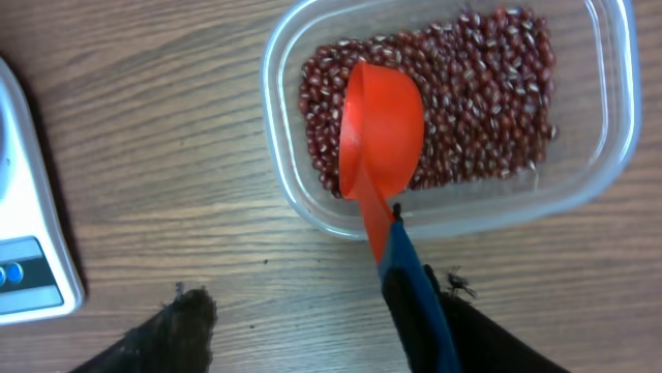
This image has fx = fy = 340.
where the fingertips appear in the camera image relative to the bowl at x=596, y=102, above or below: below
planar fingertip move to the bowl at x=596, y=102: right: 16.7 centimeters, then up: 3.2 centimeters
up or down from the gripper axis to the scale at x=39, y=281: down
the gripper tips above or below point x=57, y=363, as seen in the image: above
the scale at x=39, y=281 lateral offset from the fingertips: left: 20.6 centimeters
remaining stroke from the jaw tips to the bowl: 14.0 centimeters
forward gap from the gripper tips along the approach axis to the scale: 11.4 centimeters
